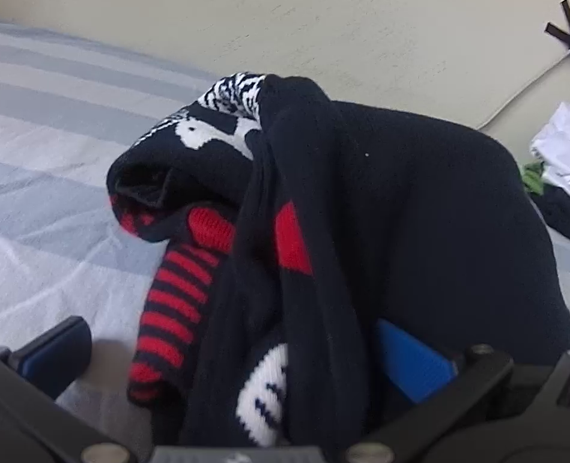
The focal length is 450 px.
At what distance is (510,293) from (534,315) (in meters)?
0.01

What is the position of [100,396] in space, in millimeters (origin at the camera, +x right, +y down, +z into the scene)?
(-57, 53, 127)

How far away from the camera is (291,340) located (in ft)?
0.40

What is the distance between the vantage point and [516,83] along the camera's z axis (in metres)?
0.57

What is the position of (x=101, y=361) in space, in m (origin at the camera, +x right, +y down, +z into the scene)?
(-0.061, 0.045, 0.138)

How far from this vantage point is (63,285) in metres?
0.16

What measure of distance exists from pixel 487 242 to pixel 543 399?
9.8 centimetres

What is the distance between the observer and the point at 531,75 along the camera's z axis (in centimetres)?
56.9

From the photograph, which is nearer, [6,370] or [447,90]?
[6,370]

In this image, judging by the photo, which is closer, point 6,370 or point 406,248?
point 6,370

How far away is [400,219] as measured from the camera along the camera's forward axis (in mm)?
158

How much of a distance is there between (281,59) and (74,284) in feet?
1.39

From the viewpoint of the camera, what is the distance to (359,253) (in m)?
0.14

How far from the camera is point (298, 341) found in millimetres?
120

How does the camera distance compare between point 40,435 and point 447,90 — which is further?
point 447,90

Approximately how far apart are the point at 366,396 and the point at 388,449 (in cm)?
5.0

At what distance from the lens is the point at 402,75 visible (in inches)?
21.45
